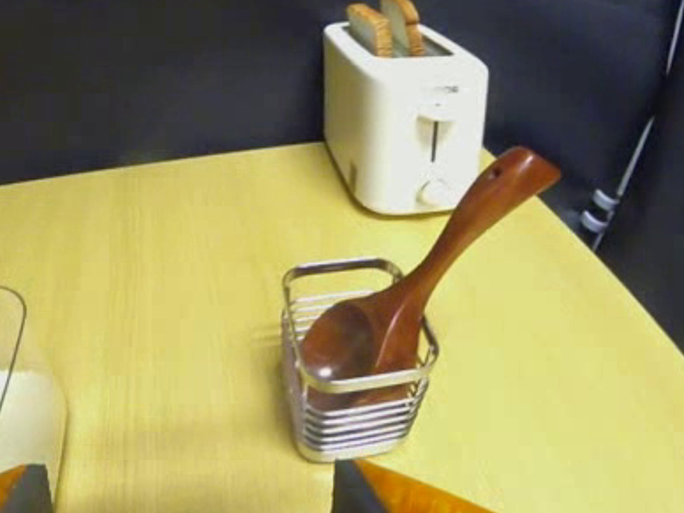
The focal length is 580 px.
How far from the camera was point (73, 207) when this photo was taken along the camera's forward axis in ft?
1.842

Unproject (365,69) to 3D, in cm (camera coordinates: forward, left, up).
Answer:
(49.4, -3.0, 19.1)

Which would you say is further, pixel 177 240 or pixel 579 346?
pixel 177 240

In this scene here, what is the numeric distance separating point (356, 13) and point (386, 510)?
0.555 metres

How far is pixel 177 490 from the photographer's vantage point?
1.024ft

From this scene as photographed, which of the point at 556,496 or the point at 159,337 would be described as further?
the point at 159,337

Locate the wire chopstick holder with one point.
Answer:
(362, 394)

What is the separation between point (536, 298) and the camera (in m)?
0.481

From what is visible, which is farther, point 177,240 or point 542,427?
point 177,240

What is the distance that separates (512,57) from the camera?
0.645 meters

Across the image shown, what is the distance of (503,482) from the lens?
0.333 metres

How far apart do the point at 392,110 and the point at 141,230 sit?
278 millimetres

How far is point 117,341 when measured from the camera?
41.6 cm

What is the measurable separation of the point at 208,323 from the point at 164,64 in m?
0.312

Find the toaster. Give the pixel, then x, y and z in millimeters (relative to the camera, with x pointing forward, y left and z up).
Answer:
(408, 110), at (488, -64, 144)

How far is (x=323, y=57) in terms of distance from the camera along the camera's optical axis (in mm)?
603

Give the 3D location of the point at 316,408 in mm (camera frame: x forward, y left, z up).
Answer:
(301, 10, -94)

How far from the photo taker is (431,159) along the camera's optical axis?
1.713 ft

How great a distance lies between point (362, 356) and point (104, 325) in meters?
0.238
